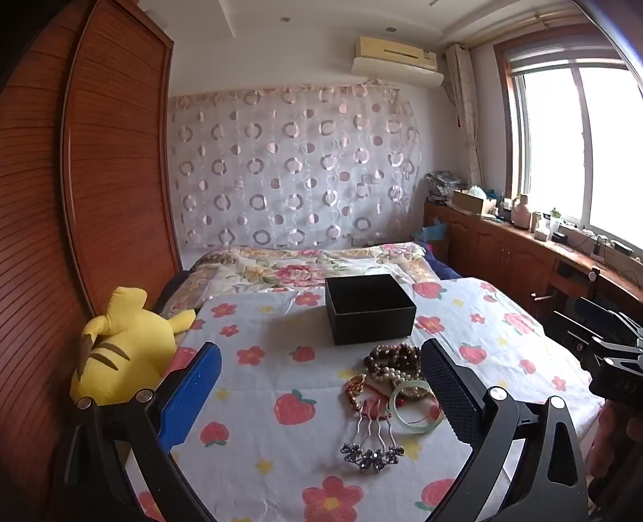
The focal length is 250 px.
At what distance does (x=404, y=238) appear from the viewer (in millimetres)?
2349

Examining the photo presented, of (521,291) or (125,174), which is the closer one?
(125,174)

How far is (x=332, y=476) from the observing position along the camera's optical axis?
0.178 metres

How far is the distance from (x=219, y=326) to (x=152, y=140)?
3.522 feet

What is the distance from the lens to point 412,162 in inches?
81.32

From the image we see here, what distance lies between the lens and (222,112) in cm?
169.5

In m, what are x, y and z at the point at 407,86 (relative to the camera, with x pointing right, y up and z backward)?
(0.835, 1.809, -1.776)

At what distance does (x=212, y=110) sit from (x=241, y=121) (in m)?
0.304

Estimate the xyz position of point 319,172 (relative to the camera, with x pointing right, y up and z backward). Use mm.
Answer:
(-11, 881, -2041)

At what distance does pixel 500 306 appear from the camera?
0.434 metres

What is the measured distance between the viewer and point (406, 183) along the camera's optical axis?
213.8cm

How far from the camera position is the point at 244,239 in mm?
2181

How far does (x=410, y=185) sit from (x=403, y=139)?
1.498ft

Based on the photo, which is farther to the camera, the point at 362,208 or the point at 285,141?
the point at 362,208

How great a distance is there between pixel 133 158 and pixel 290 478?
1.168m

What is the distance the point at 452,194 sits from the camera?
75.52 inches

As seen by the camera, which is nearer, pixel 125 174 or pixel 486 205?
pixel 125 174

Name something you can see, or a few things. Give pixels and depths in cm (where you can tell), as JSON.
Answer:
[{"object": "floral blanket", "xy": [306, 265], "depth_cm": 137.7}, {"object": "wooden wardrobe", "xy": [109, 161]}, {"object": "white sheet", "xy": [257, 386], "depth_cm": 29.2}, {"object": "coppery-red bracelet", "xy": [356, 390]}, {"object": "yellow plush toy", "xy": [121, 345], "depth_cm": 45.2}, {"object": "pale green jade bangle", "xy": [416, 410]}]
